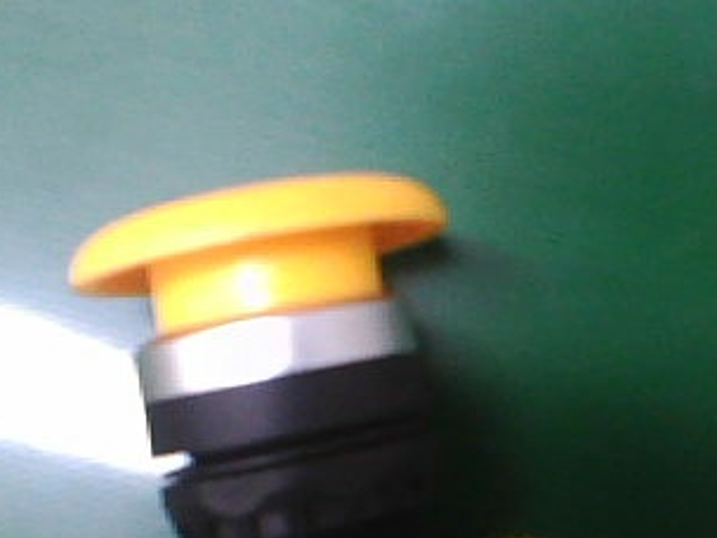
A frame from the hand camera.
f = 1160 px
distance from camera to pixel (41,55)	14.2 centimeters
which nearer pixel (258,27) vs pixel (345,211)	pixel (345,211)
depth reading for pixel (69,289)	13.8 centimeters
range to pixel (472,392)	13.6 centimeters
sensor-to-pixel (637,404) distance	13.5 centimeters
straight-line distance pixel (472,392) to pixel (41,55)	6.6 centimeters
